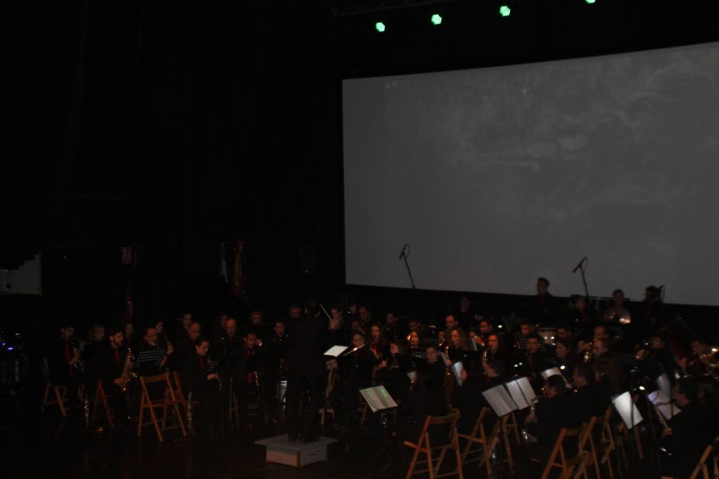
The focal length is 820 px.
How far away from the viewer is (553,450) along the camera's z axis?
7.40 meters

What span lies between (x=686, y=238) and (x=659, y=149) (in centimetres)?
143

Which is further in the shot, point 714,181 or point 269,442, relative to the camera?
point 714,181

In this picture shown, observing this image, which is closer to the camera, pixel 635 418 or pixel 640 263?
pixel 635 418

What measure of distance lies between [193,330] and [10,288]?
338 cm

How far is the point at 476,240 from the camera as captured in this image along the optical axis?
48.4 feet

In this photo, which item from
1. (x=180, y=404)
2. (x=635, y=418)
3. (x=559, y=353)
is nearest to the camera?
(x=635, y=418)

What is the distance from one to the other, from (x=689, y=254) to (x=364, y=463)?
6.30m

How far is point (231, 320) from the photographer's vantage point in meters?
12.2

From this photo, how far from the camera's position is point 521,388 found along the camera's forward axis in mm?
8047

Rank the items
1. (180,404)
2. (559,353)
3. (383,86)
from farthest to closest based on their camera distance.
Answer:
(383,86), (180,404), (559,353)

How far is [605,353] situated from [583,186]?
15.9ft

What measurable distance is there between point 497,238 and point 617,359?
213 inches

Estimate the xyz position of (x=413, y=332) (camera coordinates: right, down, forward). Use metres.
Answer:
(0.78, 1.35, 11.88)

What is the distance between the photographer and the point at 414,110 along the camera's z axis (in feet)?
50.8

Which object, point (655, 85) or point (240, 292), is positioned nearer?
point (655, 85)

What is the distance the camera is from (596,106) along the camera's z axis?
1338 centimetres

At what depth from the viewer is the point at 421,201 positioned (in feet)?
50.7

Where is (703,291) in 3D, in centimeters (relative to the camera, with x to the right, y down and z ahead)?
(515, 78, 1233)

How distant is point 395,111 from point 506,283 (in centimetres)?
396

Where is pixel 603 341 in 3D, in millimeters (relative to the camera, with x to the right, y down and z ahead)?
(2782, 1167, 9375)

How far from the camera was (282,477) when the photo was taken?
877cm

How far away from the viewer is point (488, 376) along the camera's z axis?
899cm
